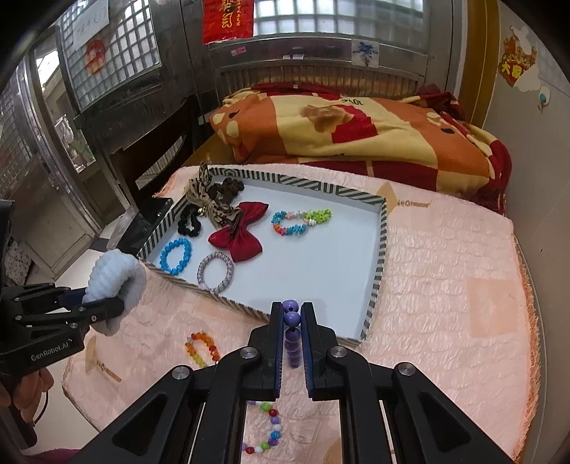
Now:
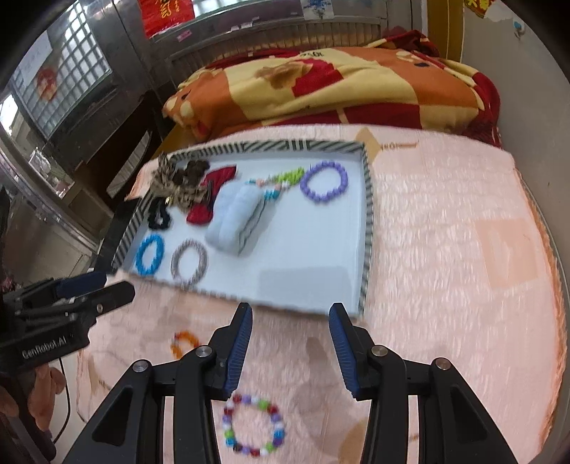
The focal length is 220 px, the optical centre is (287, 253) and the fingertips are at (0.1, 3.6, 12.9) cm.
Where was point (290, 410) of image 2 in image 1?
[289, 414]
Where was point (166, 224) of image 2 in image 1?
[196, 232]
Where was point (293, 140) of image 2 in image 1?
[325, 183]
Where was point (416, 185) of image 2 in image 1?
[422, 241]
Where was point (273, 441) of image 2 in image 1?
[268, 441]
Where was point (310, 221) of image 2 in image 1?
[328, 258]
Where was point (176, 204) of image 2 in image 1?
[208, 216]
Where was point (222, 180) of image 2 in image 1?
[255, 204]
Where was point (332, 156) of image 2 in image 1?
[356, 205]
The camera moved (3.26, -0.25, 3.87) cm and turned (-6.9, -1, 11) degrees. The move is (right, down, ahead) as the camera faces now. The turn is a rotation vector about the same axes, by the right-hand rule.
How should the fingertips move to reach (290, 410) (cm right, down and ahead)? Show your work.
Match in image 1: (289, 414)
Lens distortion: too large to triangulate
Estimated depth ≈ 16.6 cm
Right of the camera ≈ 0.3 cm
Down from the camera ≈ 14.5 cm
Offset = (right, down, depth) - fingertips = (0.3, 14.5, 16.6) - (0.1, 3.6, 12.9) = (0.2, 10.9, 3.7) cm
Is that point where the fingertips would close? no
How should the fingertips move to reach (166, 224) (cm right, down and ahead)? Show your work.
Match in image 1: (196, 232)
Lens distortion: too large to triangulate
Estimated depth ≈ 28.6 cm
Right of the camera ≈ -17.7 cm
Down from the camera ≈ -4.2 cm
Offset = (right, down, depth) - fingertips = (-17.7, -4.2, 28.6) - (0.1, 3.6, 12.9) = (-17.8, -7.8, 15.7) cm
Is that point where the fingertips would close? no
